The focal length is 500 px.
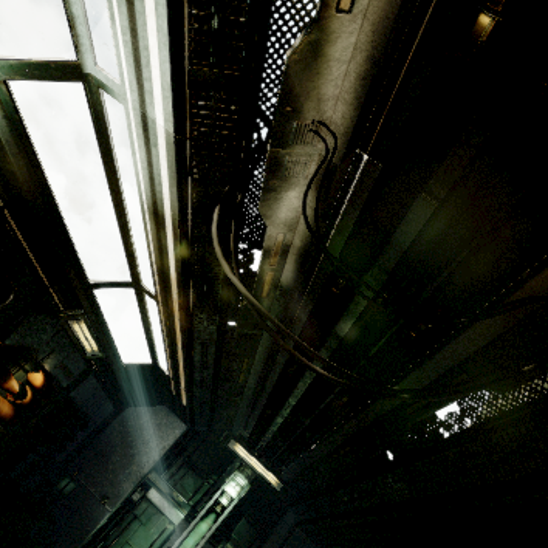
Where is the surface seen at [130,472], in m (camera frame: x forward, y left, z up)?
(12.19, 3.61, -5.02)

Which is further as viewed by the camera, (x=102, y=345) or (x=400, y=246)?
(x=102, y=345)

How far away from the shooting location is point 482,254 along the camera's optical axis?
344 cm

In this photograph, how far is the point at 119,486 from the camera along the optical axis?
12.0m

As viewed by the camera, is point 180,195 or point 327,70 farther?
point 180,195

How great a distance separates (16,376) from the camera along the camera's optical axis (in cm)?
807

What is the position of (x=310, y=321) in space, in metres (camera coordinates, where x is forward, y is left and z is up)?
(5.39, -0.39, -0.52)

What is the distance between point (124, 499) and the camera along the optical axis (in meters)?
11.9

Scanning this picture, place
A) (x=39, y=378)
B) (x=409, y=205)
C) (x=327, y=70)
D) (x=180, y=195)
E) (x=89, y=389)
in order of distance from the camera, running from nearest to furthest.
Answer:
(x=327, y=70)
(x=409, y=205)
(x=180, y=195)
(x=39, y=378)
(x=89, y=389)

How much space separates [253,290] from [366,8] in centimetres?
360

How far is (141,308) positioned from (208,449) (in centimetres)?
651

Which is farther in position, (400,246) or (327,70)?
(400,246)

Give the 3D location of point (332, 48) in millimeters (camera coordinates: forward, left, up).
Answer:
(2973, -337, 1323)

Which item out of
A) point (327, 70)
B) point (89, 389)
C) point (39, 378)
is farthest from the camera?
point (89, 389)

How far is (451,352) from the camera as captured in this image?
4.34 m

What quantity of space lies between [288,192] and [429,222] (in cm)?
119

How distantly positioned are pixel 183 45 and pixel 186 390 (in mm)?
7886

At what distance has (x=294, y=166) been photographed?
3.87 meters

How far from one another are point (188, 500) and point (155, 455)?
4.51ft

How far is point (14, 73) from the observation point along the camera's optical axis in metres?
3.76

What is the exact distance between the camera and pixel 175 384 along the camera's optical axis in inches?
399

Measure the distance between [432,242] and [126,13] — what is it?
8.37 feet

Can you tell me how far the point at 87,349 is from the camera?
28.8ft
